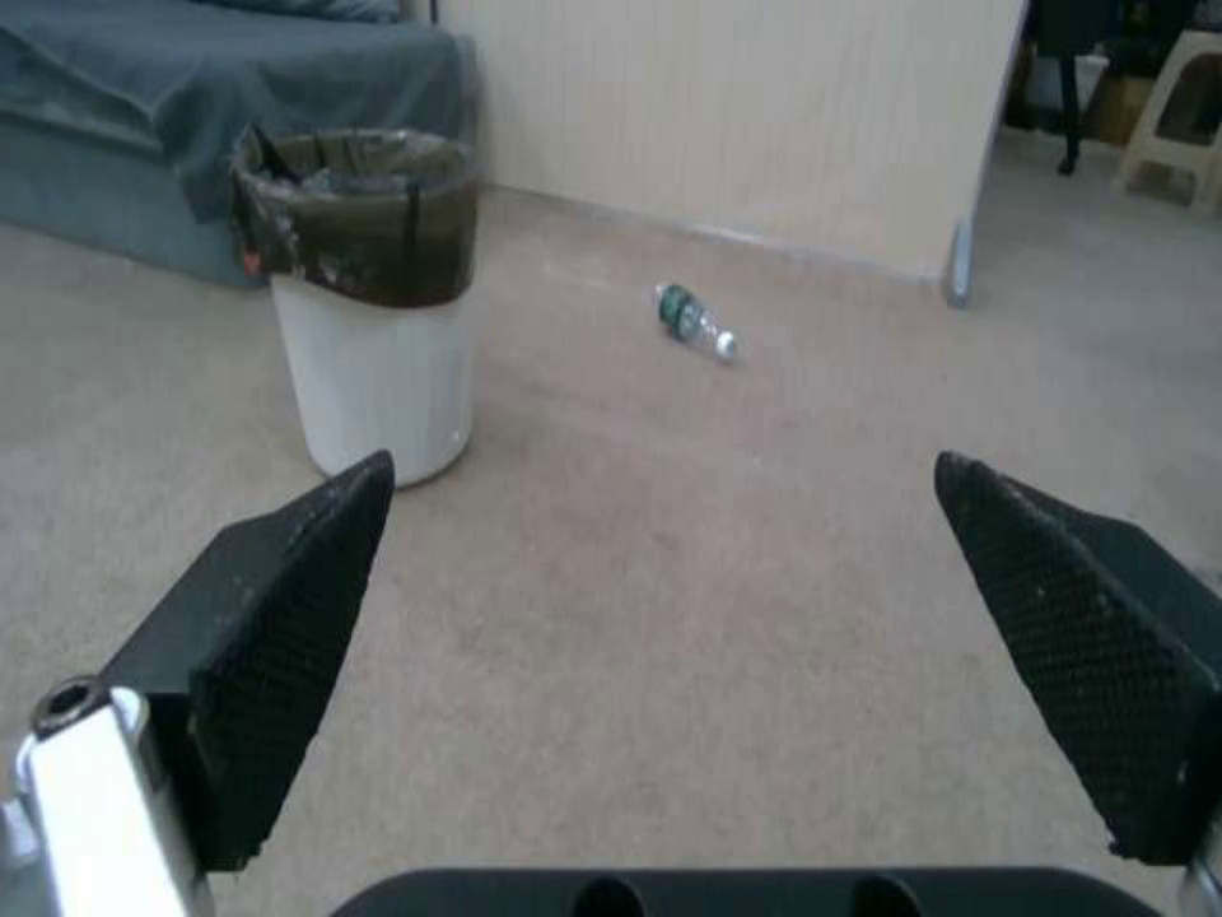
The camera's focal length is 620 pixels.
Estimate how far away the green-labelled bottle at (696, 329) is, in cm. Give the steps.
Actual size ≈ 16.6 cm
Edge pixels: (655, 287), (728, 362)
Size in the image = √((728 − 655)² + (362 − 287)²) = 105 px
Distance from the camera = focal length × actual size / size in the image = 620 × 16.6 / 105 = 98.0 cm
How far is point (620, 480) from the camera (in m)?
0.72
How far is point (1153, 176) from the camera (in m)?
2.37
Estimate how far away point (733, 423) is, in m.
0.83
